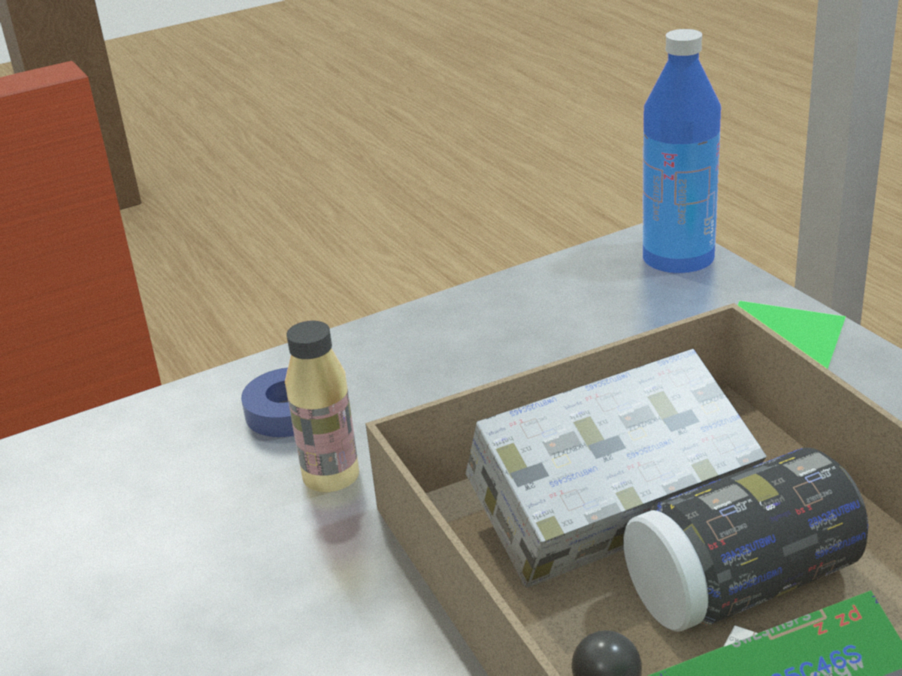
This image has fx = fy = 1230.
### Along the viewing direction, how far away is the point at (250, 427), in centimetres?
96.1

### What's the camera depth reading for the jar at (746, 538), in centimetres?
71.0

### What margin of depth does the point at (438, 134) have over the point at (839, 671), in centimetres?
327.5

### Tell me the distance from the camera to the bottle at (320, 409). (Unit: centimetres)
85.0

### What's the camera's distance to the box at (603, 461), in centimetres?
77.2

